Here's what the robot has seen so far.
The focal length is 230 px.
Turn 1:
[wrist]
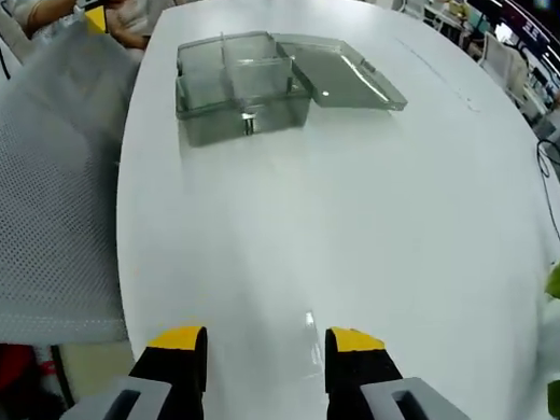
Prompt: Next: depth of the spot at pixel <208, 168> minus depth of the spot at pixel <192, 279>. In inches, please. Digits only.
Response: 1.6

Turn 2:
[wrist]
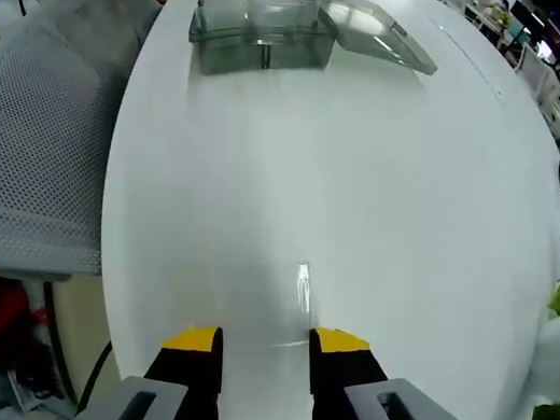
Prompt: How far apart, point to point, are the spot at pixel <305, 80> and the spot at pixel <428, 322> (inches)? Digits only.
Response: 8.3

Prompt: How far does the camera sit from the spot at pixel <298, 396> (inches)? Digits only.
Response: 4.1

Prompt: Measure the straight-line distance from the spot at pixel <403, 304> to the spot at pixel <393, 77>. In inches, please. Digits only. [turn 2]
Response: 8.4

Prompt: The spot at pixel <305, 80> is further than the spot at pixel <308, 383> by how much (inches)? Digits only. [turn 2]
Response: 2.6

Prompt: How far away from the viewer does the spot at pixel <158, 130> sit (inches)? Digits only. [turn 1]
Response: 8.2

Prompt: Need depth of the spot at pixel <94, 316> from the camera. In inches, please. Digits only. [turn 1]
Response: 4.4

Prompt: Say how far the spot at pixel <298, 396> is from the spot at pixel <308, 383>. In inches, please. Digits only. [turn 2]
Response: 0.4

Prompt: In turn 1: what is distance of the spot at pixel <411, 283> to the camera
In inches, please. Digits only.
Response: 6.1

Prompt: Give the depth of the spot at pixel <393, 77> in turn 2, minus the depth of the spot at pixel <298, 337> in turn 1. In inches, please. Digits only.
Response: 2.0

